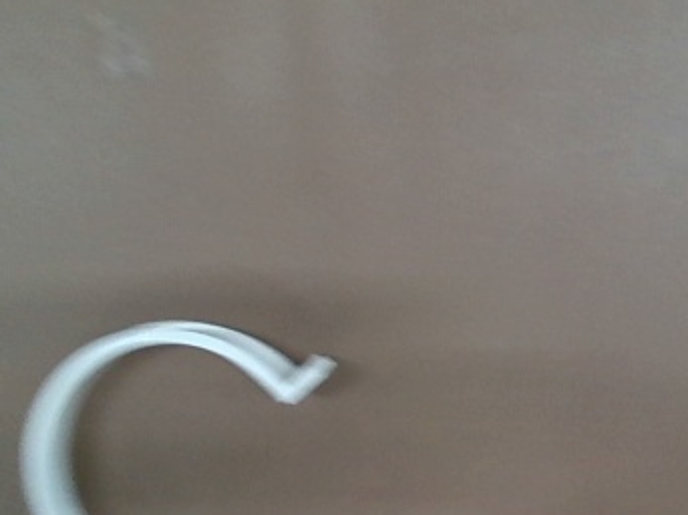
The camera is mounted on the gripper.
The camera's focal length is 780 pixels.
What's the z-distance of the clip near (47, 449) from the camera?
The camera is separated from the clip near (47, 449) by 0.434 meters.
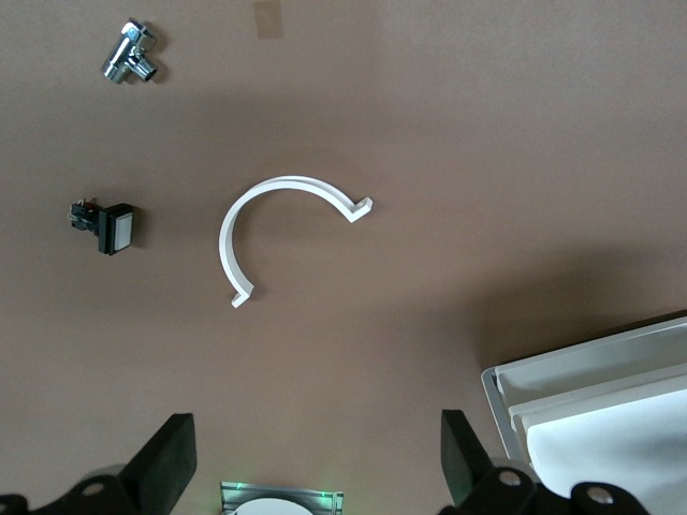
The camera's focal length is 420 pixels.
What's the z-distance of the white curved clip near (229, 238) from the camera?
The camera is separated from the white curved clip near (229, 238) by 0.455 meters.
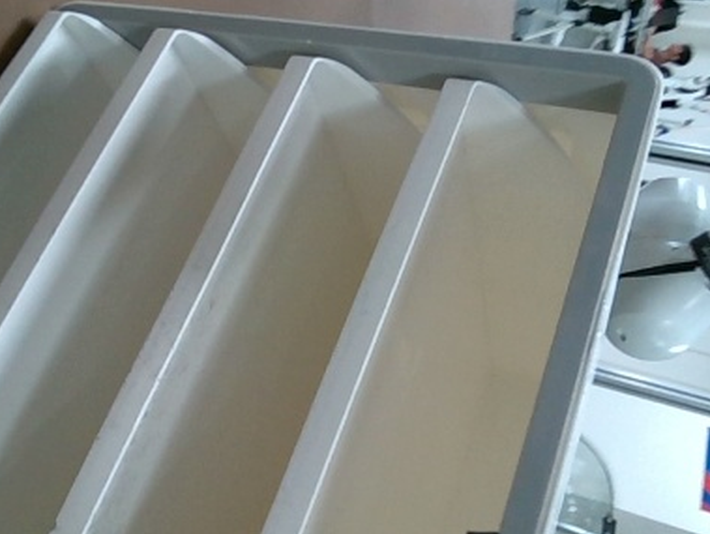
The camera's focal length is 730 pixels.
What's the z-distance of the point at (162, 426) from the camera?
The camera is separated from the point at (162, 426) by 0.249 meters.
